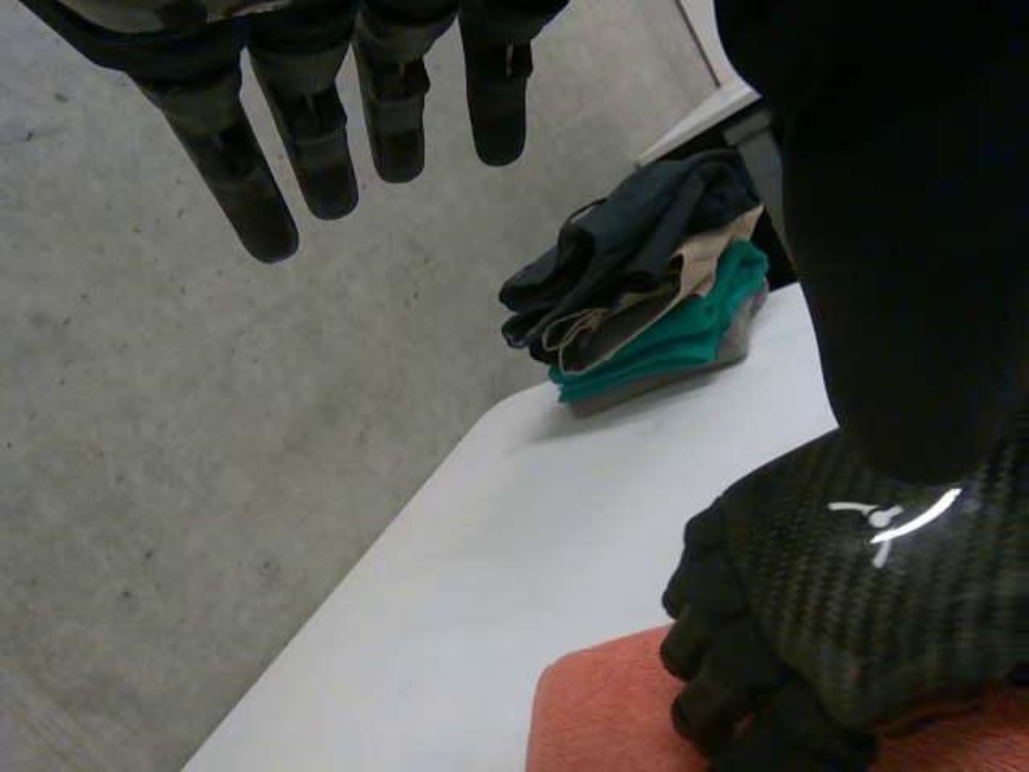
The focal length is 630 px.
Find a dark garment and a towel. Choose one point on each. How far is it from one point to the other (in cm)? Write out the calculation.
Dark garment: at (613, 250), depth ≈ 56.9 cm
Towel: at (605, 695), depth ≈ 28.7 cm
Gap in the image plane ≈ 27.1 cm
Depth gap = 56.9 - 28.7 = 28.2 cm
Straight-line distance = sqrt(gap in the image plane^2 + depth gap^2) = sqrt(27.1^2 + 28.2^2) = 39.1 cm
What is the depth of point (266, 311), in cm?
76.5
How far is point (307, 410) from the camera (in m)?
0.770
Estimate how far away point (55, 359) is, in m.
0.588
